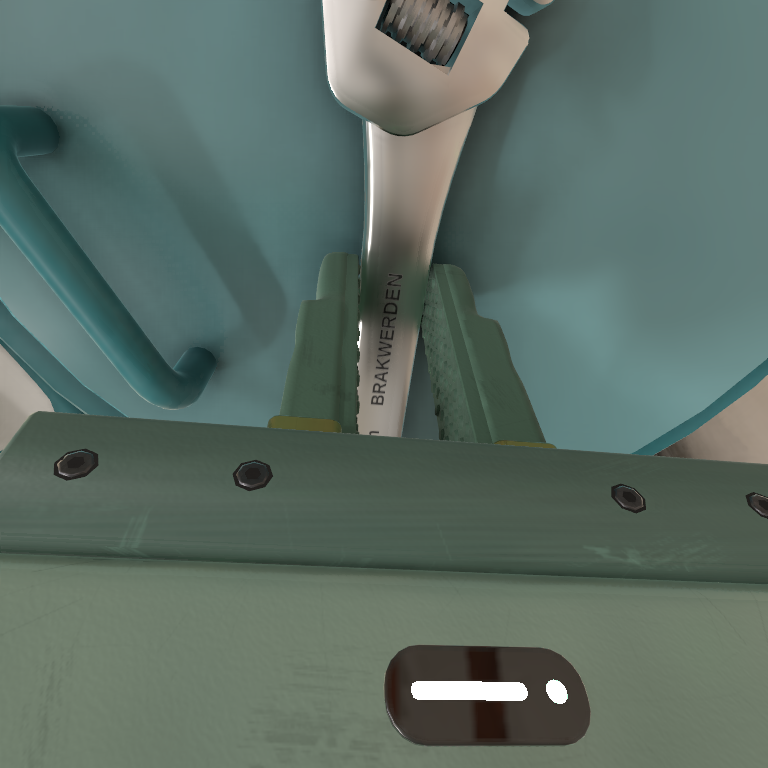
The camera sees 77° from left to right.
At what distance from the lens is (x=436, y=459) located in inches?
2.61

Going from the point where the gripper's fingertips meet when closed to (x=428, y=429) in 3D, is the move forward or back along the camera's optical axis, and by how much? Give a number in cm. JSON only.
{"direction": "forward", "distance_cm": 4.2}

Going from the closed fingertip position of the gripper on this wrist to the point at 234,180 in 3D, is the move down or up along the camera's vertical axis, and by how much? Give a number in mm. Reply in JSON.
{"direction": "up", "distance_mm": 31}

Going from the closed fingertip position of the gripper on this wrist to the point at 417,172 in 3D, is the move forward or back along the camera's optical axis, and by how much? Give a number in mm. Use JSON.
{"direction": "back", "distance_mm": 22}

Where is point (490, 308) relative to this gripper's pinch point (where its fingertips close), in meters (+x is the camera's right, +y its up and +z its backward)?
(0.035, -0.004, -0.019)

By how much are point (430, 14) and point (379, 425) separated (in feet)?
0.373

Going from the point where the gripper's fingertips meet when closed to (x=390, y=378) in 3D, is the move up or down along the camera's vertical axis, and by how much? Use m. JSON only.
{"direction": "down", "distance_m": 0.028}

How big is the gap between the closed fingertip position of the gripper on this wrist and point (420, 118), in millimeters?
48

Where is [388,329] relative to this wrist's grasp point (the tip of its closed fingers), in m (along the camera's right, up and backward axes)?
(-0.001, -0.013, 0.002)

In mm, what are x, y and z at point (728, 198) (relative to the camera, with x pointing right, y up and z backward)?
(111, 60, -155)

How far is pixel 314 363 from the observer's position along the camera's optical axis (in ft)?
0.323

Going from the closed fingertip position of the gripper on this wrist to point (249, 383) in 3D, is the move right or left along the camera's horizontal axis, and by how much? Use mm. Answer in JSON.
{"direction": "left", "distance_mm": 52}

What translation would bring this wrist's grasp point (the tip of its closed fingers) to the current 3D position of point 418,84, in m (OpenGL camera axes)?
(0.006, 0.042, 0.035)

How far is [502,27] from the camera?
0.111 metres

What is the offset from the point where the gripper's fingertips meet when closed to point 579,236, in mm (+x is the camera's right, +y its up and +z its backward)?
(62, 19, -9)

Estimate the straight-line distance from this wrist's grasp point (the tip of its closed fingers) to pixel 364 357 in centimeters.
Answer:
2.3

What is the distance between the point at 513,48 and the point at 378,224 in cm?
5.1

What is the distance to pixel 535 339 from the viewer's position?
6.92 inches

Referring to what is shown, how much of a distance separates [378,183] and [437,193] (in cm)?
1.6

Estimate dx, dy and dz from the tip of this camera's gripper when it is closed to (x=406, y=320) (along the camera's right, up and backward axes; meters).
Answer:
(0.005, -0.011, 0.002)
